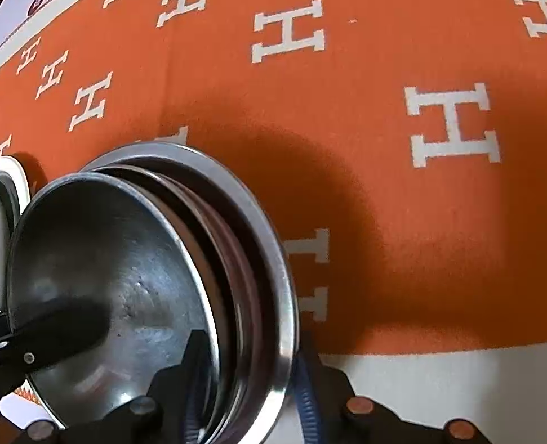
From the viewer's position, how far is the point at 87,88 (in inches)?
10.07

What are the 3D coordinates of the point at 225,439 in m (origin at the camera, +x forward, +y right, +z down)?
(0.103, -0.016, 0.077)

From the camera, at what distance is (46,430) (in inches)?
2.23

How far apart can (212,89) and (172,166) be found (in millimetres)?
94

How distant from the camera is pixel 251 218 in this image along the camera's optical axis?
0.118 m

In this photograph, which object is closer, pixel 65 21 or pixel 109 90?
pixel 109 90

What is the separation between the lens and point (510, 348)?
124mm

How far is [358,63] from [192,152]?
0.354 ft

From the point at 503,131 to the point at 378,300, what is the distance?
10.7 cm

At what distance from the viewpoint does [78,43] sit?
28.2 centimetres

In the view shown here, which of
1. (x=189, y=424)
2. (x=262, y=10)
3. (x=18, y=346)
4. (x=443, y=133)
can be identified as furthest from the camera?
(x=262, y=10)

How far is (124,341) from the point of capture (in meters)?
0.142

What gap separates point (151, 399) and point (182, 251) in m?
0.042

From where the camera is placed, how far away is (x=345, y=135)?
0.169 meters

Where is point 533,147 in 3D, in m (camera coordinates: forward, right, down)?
(0.133, 0.130, -0.040)

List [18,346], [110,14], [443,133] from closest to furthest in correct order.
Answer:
[18,346] < [443,133] < [110,14]

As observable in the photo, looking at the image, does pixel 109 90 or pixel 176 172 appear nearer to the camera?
pixel 176 172

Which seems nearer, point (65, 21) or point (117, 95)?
point (117, 95)

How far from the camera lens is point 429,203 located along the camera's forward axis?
14.9 centimetres

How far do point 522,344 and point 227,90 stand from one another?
0.693 ft

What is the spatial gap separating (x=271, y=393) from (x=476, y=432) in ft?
0.227

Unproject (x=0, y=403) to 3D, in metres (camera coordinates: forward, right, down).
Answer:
(0.249, -0.300, 0.195)

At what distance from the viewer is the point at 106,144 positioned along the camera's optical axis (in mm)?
231
